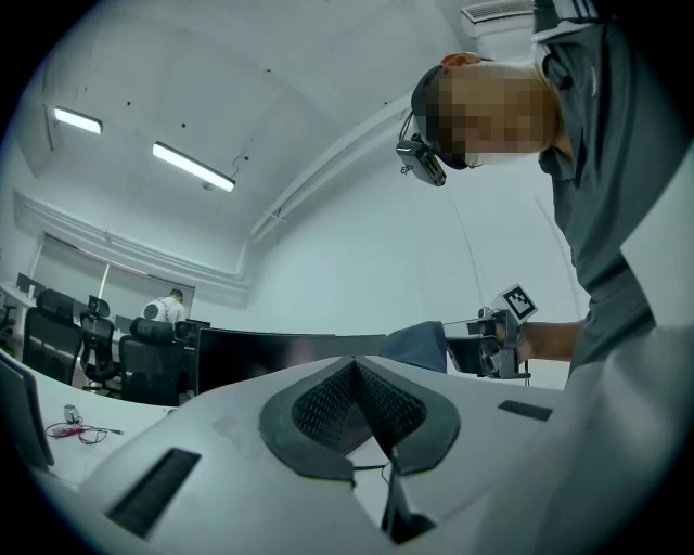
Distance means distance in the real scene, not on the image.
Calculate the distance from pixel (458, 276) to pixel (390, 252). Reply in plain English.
Looks like 0.51 m.
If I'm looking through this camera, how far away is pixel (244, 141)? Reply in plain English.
Maybe 1.57 m.
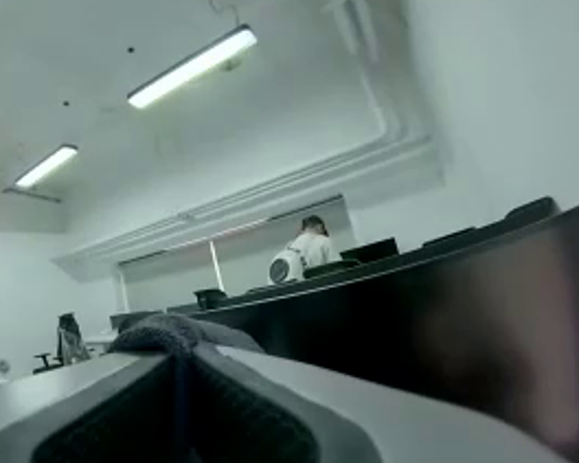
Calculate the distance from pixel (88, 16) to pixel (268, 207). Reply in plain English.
Looks like 2.61 m.
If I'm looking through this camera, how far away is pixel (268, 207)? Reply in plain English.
Maybe 3.69 m.
